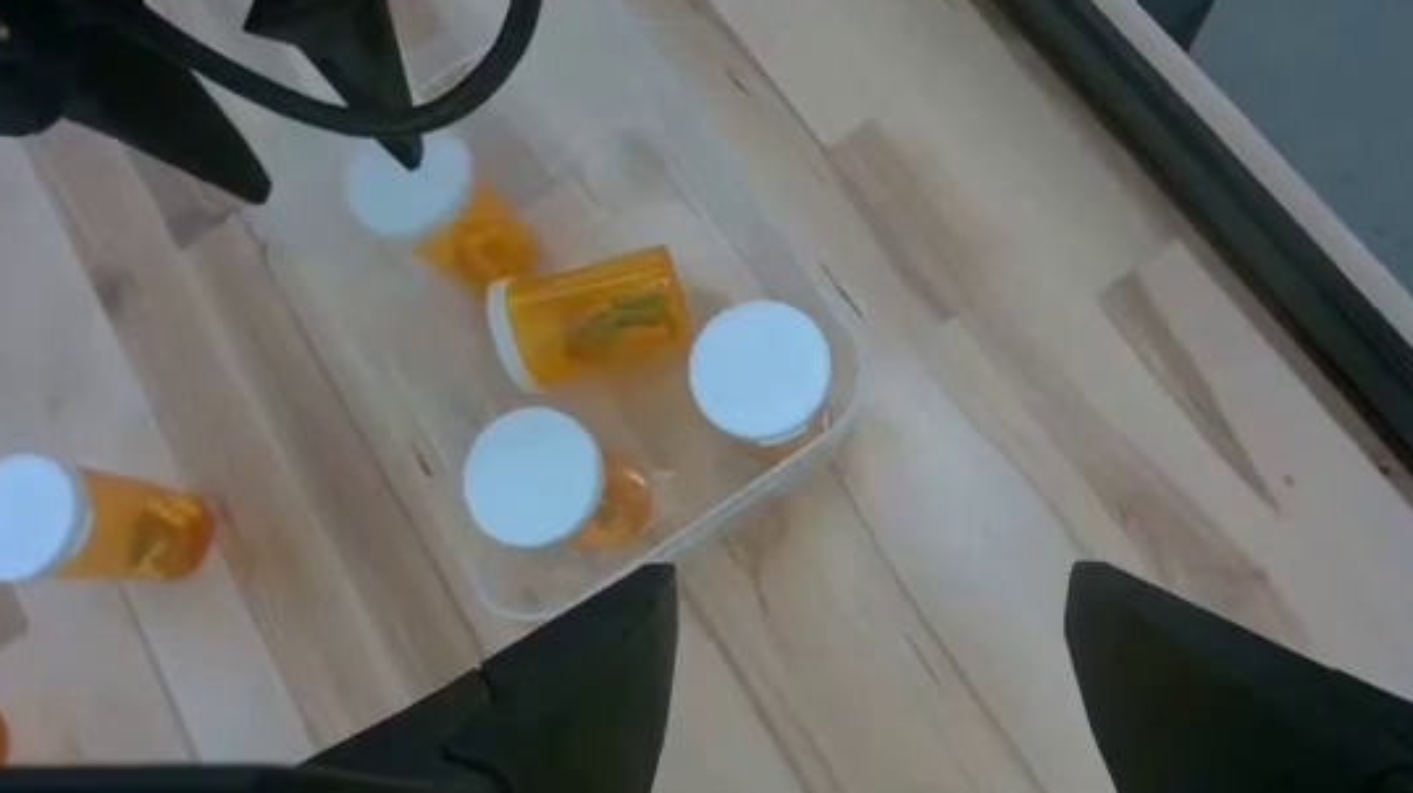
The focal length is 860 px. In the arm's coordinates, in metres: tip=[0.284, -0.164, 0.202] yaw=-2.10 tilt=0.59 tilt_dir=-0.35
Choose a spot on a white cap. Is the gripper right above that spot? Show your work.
White cap: at (537, 458)
Spot straight below the gripper: (891, 622)
Gap right in the image: about -0.110 m
Gap up in the image: about 0.050 m
Image right, in the arm's axes = (cos(yaw), sin(yaw)) = (cos(-2.10), sin(-2.10)) = (-0.505, -0.863)
Image up, in the arm's axes = (-sin(yaw), cos(yaw)) = (0.863, -0.505)
Move = gap right * image right + gap up * image up = -0.110 * (-0.505, -0.863) + 0.050 * (0.863, -0.505) = (0.099, 0.070) m
Goal = tip + move = (0.284, -0.164) + (0.099, 0.070) = (0.383, -0.094) m
Length of the move = sqrt(0.099^2 + 0.070^2) = 0.121 m
Lined up (within 0.02 m)? 0.121 >= 0.02, so no
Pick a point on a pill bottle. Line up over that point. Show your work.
Pill bottle: at (584, 321)
Spot straight below the gripper: (891, 622)
Gap right in the image: about -0.111 m
Gap up in the image: about 0.108 m
Image right, in the arm's axes = (cos(yaw), sin(yaw)) = (cos(-2.10), sin(-2.10)) = (-0.505, -0.863)
Image up, in the arm's axes = (-sin(yaw), cos(yaw)) = (0.863, -0.505)
Move = gap right * image right + gap up * image up = -0.111 * (-0.505, -0.863) + 0.108 * (0.863, -0.505) = (0.149, 0.041) m
Goal = tip + move = (0.284, -0.164) + (0.149, 0.041) = (0.433, -0.123) m
Length of the move = sqrt(0.149^2 + 0.041^2) = 0.155 m
Lined up to begin with (within 0.02 m)? 0.155 >= 0.02, so no
